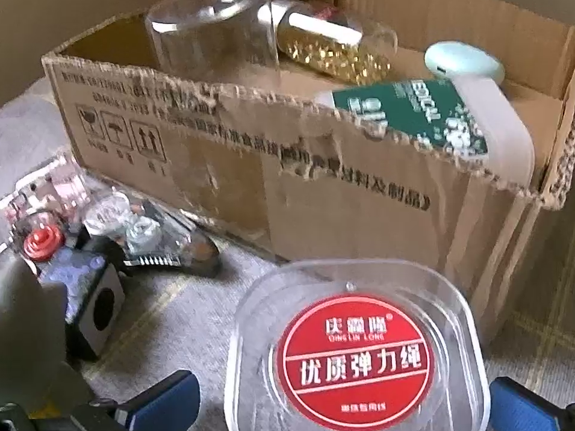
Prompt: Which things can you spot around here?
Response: Cardboard box, clear containers, gold flakes, small clear packets

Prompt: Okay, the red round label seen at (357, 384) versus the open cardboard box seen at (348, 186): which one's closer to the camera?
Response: the red round label

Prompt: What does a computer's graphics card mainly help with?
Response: Rendering images and video

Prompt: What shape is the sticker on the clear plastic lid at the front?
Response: Round

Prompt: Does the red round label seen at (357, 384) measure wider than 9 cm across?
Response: no

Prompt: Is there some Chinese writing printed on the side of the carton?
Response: Yes, there is

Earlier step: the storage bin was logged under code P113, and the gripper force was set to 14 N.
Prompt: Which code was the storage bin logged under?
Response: The storage bin was logged under code P113.

